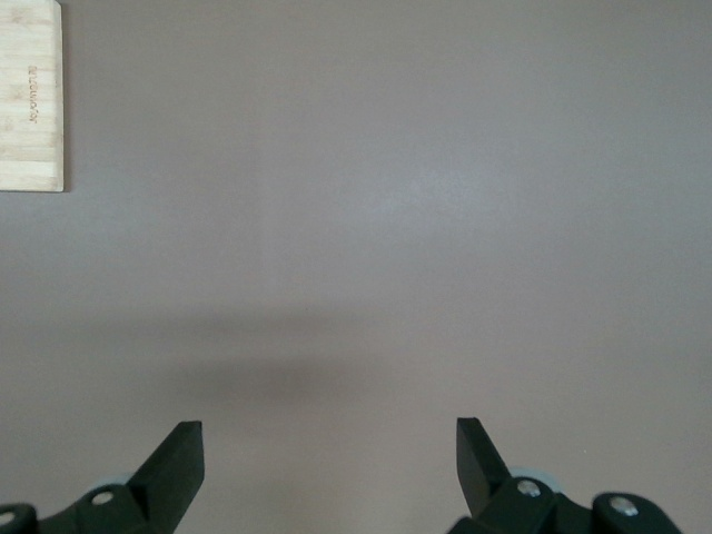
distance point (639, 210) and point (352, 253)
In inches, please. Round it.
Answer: 15
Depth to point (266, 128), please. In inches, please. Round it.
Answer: 22
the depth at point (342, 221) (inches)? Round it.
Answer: 22
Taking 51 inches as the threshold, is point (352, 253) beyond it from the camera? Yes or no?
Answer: No.
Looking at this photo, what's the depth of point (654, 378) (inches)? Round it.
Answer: 23
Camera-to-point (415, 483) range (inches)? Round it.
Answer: 23
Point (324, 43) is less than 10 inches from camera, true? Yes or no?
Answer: No.
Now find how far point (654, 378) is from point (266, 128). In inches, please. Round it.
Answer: 24
